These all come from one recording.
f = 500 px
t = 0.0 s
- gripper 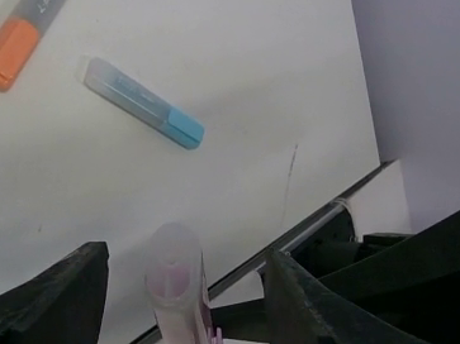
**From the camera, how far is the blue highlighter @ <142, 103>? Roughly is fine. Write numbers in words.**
thirty-nine centimetres

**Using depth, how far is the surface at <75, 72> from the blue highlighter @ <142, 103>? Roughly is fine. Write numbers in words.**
six centimetres

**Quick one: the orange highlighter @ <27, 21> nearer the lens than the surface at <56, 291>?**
no

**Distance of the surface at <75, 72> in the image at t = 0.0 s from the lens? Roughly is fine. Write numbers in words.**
thirty-five centimetres

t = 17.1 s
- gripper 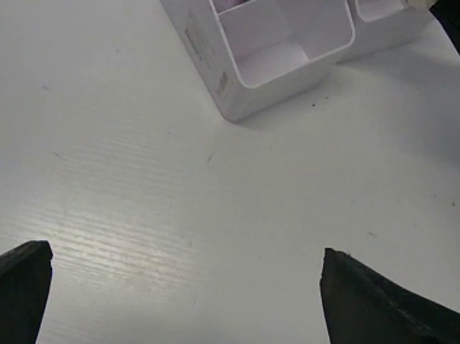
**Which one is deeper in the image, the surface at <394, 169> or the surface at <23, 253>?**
the surface at <394, 169>

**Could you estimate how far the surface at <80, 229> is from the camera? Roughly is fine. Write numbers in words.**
thirty-six centimetres

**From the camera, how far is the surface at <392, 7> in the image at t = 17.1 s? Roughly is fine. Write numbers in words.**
forty-five centimetres

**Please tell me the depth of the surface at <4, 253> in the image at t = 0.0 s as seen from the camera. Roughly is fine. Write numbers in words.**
thirty centimetres

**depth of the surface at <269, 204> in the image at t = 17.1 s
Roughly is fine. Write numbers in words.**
thirty-nine centimetres

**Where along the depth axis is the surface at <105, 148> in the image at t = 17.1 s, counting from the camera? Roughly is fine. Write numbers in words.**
thirty-eight centimetres

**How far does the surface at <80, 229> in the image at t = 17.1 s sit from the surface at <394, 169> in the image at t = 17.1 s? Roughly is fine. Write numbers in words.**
twenty-six centimetres

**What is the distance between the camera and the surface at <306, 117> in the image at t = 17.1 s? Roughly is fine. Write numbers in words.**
forty-two centimetres

